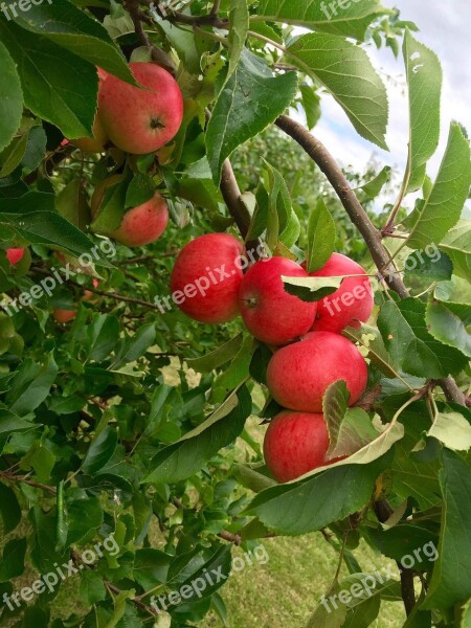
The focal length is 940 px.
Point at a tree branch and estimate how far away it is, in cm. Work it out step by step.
Position in the image: (359, 222)
Edges: (286, 115), (464, 404)
Size in the image = sqrt((464 - 286)^2 + (404 - 115)^2) = 339 px
Real size ≈ 24.5 cm
Distance = focal length * real size / size in the image = 940 * 24.5 / 339 = 67.9 cm
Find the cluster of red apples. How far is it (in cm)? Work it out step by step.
Position in the image: (284, 336)
Edges: (223, 233), (332, 462)
Size in the image = sqrt((332 - 223)^2 + (462 - 233)^2) = 254 px
Real size ≈ 17.7 cm
Distance = focal length * real size / size in the image = 940 * 17.7 / 254 = 65.5 cm
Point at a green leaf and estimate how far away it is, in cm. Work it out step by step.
Position in the image: (418, 113)
Edges: (418, 188), (422, 44)
Size in the image = sqrt((422 - 418)^2 + (188 - 44)^2) = 144 px
Real size ≈ 9.6 cm
Distance = focal length * real size / size in the image = 940 * 9.6 / 144 = 62.7 cm
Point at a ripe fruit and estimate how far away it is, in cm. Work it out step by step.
Position in the image: (315, 371)
Edges: (267, 384), (363, 358)
Size in the image = sqrt((363 - 267)^2 + (384 - 358)^2) = 99 px
Real size ≈ 6.8 cm
Distance = focal length * real size / size in the image = 940 * 6.8 / 99 = 64.6 cm
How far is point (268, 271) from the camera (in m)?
0.666
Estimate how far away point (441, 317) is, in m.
0.591
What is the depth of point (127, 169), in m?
0.722
